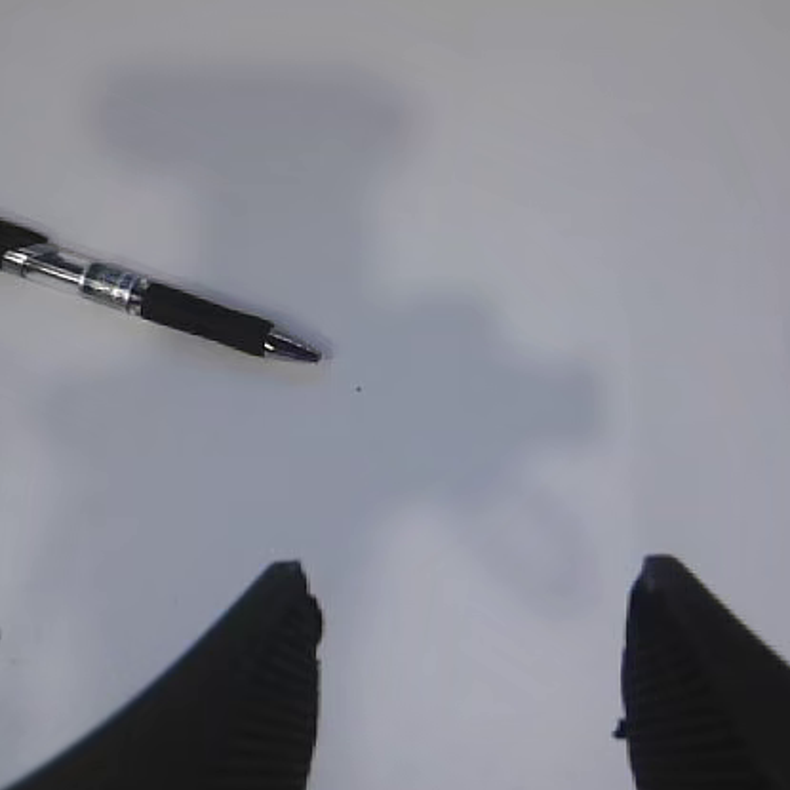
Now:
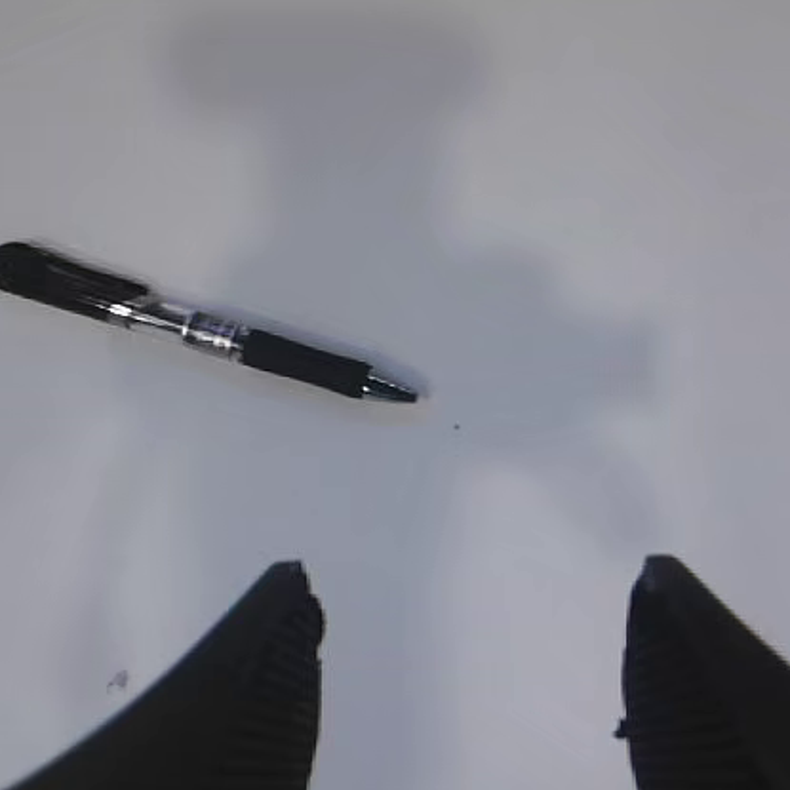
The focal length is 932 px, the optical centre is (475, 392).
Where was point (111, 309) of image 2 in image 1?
[6, 256]
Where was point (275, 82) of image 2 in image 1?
[188, 42]
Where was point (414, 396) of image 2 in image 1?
[317, 356]
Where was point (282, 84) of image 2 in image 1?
[195, 44]
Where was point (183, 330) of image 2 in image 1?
[80, 280]
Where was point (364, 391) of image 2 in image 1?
[266, 349]
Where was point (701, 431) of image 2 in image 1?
[598, 399]
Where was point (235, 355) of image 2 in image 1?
[133, 307]
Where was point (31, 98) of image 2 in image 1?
out of view
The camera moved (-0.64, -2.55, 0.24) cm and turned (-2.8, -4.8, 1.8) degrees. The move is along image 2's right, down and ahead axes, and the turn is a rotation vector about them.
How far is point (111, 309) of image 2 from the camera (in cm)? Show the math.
Match in image 1: (6, 256)
Lens distortion: small
Without the rotation = (6, 256) rotated by (2.8, 4.8, -1.8) degrees = (92, 228)
Shift in y = 228 - 309 = -81 px
Pixels from centre = 228 - 392 = -164 px
Depth = (focal length * move down - pixels from centre * move ahead) / shift = (932 * (-2.55) - (-164) * 0.24) / (-81) = (-2376.6 - (-39.36)) / (-81) = -2337.24 / (-81) = 28.9 cm
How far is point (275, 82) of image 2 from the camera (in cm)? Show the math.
Match in image 1: (188, 42)
Lens distortion: small
Without the rotation = (188, 42) rotated by (2.8, 4.8, -1.8) degrees = (255, 6)
Shift in y = 6 - 82 = -76 px
Pixels from centre = 6 - 392 = -386 px
Depth = (focal length * move down - pixels from centre * move ahead) / shift = (932 * (-2.55) - (-386) * 0.24) / (-76) = (-2376.6 - (-92.64)) / (-76) = -2283.96 / (-76) = 30.1 cm
